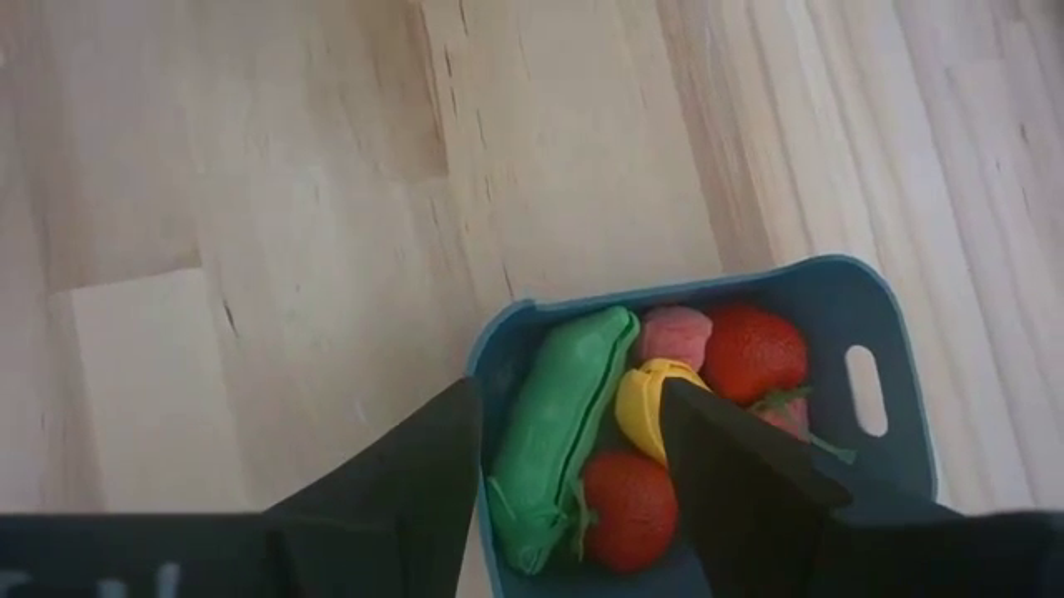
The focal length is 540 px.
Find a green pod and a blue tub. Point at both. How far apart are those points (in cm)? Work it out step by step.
Green pod: at (577, 366), depth ≈ 17.8 cm
Blue tub: at (828, 293), depth ≈ 19.4 cm
Difference across the image ≈ 9.6 cm
Depth difference = 19.4 − 17.8 = 1.6 cm
Straight-line distance = √(difference across the image² + depth difference²) = √(9.6² + 1.6²) = 9.7 cm
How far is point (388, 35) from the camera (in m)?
0.21
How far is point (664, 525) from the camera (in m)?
0.18
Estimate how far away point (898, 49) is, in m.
0.28
